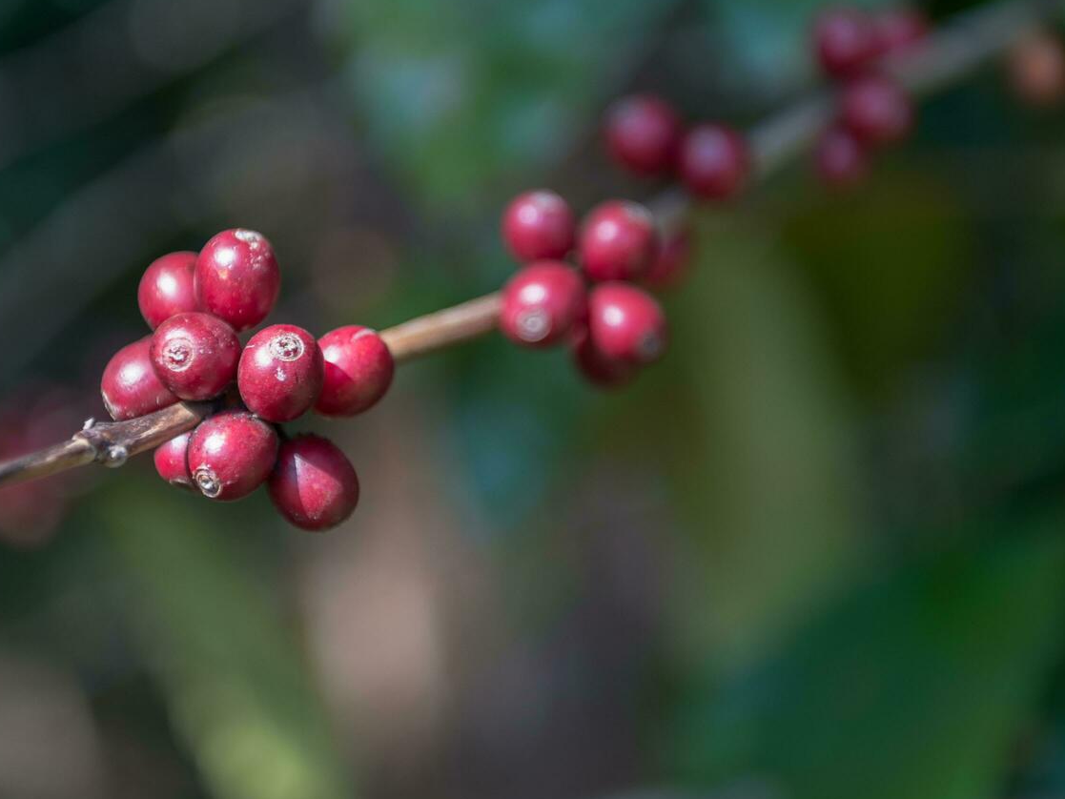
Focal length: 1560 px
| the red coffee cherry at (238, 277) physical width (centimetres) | 1.2 |
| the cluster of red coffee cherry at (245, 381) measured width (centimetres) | 4.4 |
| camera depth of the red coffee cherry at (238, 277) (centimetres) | 22.5 |
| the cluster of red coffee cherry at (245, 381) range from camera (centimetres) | 21.1 |
